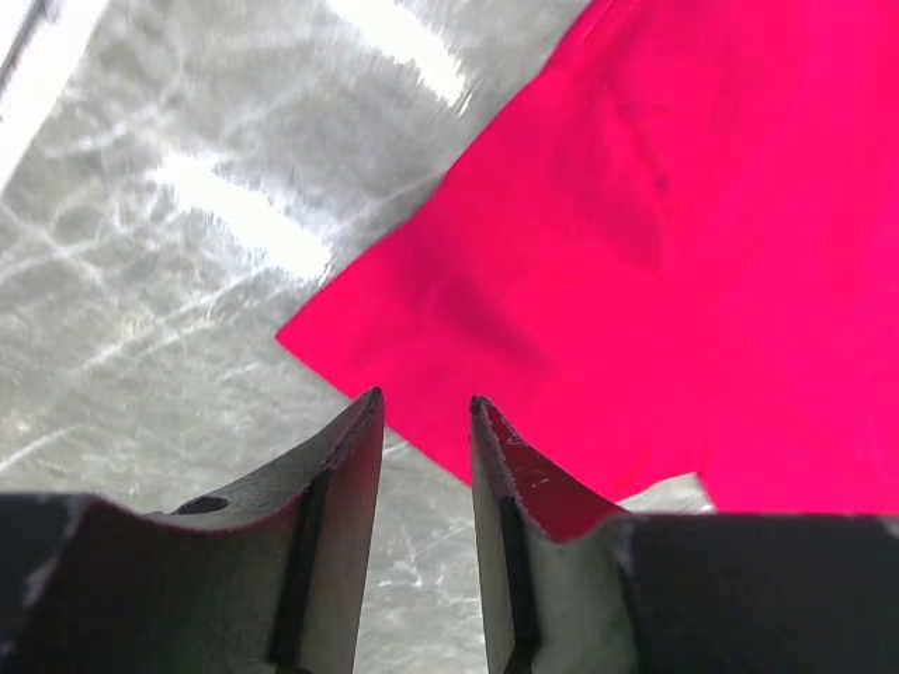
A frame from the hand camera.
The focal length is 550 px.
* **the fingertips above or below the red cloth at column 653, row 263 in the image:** below
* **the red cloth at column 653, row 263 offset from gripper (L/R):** right 96 millimeters
